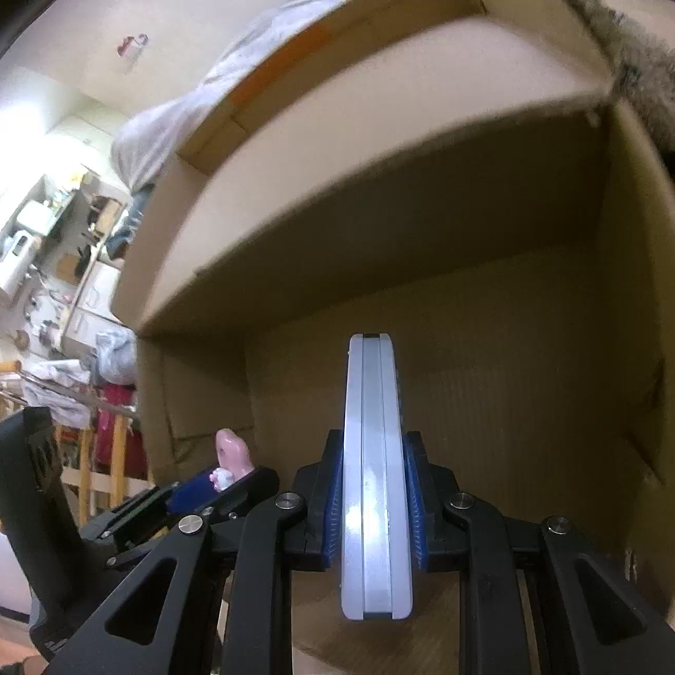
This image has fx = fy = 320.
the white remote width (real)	19 millimeters
